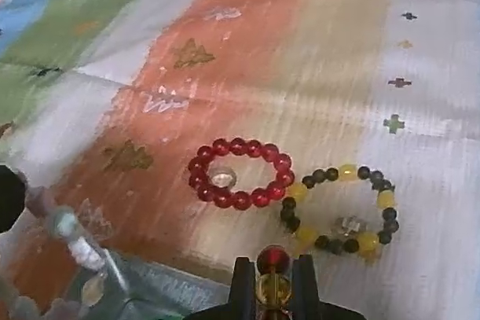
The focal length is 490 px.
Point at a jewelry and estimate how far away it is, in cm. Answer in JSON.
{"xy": [367, 242], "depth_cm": 31.1}
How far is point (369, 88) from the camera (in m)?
0.40
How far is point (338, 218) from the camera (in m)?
0.33
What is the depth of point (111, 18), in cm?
48.6
